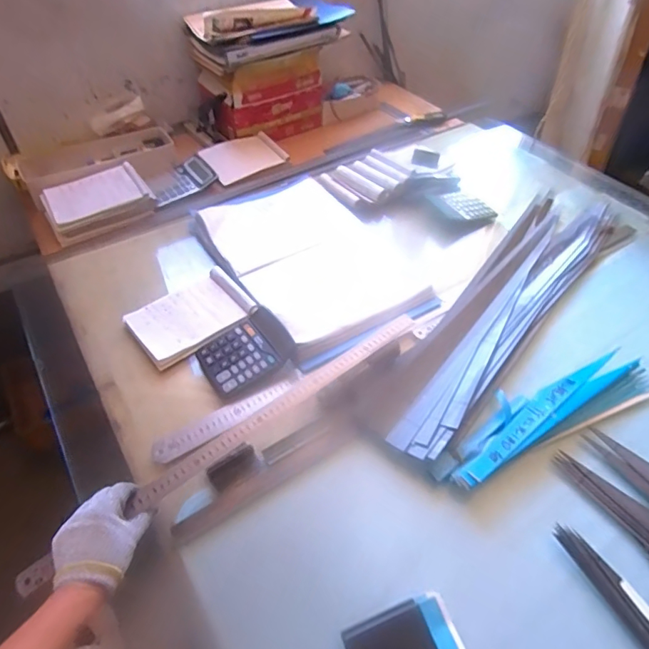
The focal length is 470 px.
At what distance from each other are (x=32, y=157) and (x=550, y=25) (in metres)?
2.102

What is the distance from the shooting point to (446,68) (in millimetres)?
2022

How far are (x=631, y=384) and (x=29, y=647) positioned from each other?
858 mm

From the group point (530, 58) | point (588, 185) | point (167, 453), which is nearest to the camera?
point (167, 453)

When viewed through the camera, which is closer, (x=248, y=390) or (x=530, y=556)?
(x=530, y=556)

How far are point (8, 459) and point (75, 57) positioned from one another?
4.019 ft

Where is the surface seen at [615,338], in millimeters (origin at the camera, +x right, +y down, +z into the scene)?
(529, 25, 850)

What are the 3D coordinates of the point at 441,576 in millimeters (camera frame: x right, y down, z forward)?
(151, 324, 601)

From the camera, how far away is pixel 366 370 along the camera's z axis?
73.0 cm

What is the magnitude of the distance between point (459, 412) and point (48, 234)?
39.38 inches

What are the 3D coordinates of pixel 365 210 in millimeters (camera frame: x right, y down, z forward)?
(97, -269, 1103)

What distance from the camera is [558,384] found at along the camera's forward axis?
74.4cm

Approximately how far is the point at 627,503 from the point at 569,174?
37.07 inches

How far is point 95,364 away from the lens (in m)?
0.782

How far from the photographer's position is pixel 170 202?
1118 mm

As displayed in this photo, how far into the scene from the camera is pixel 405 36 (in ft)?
6.062

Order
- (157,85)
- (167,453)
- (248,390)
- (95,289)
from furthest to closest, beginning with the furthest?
1. (157,85)
2. (95,289)
3. (248,390)
4. (167,453)

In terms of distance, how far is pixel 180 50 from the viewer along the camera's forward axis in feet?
4.331

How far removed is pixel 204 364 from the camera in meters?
0.777

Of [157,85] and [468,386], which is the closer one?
[468,386]

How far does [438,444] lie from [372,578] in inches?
7.79

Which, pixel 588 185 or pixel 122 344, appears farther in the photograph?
pixel 588 185

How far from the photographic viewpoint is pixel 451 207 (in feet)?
3.404
